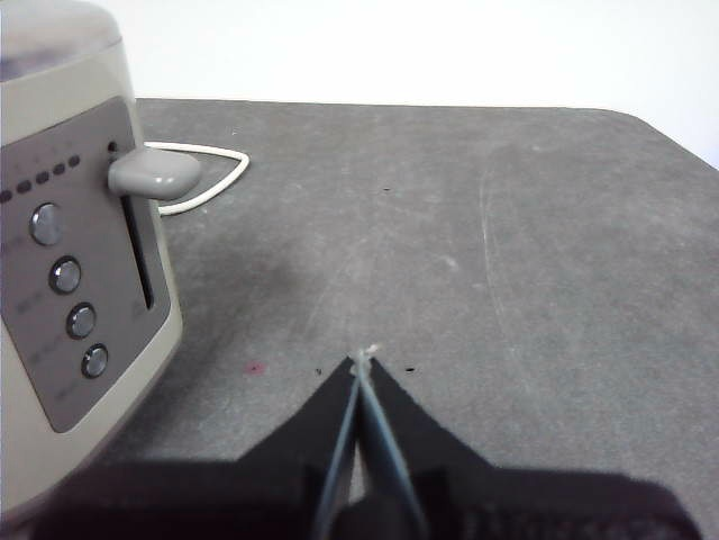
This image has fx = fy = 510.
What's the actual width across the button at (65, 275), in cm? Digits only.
1.1
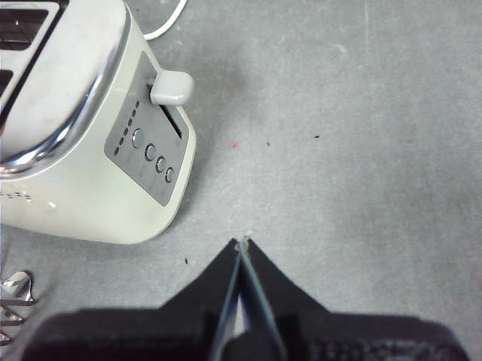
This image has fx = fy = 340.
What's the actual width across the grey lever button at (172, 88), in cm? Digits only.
2.9
